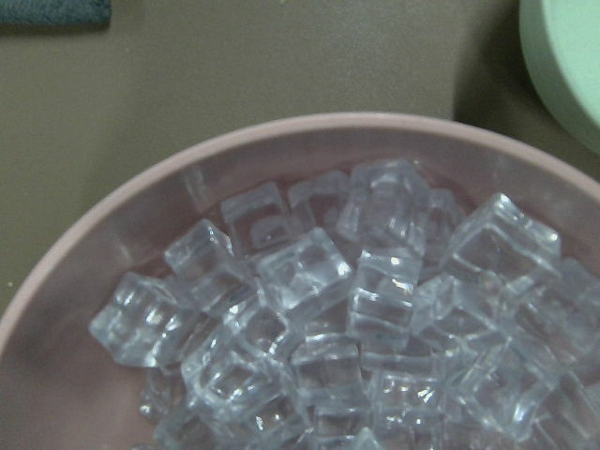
- Measure the spot at 576,382 to the spot at 240,421, straight line. [mm]
= 113
- Measure the spot at 60,403 to the spot at 28,125, straight line. [mm]
= 134
- Measure the spot at 504,219 to the spot at 548,52, straight line. [mm]
= 63
- Tell me how far into the scene the spot at 60,403 sits, measured from the camera. [mm]
= 135
- The spot at 28,125: how much farther than the spot at 244,162 (mm)?
= 90
- what is distance of the spot at 504,219 to the camera
[mm]
= 127
- How far off is the spot at 548,52 from whoever took this picture (mm)?
= 144
